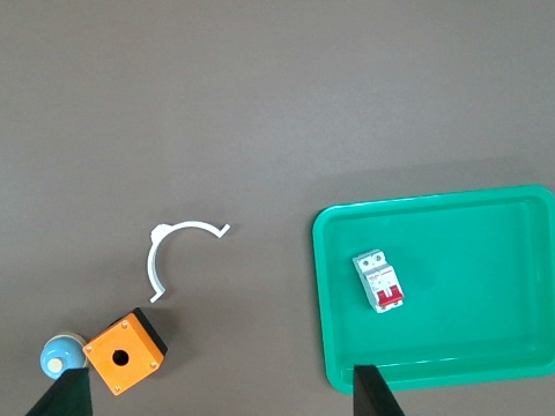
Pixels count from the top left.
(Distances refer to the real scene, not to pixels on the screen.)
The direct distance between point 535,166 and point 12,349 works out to 797 mm.
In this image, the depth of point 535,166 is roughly 644 mm.
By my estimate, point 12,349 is 630 mm from the camera.
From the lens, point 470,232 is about 643 mm away.
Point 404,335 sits 648 mm from the camera.
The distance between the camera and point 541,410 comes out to 664 mm.
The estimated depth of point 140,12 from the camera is 612 mm.
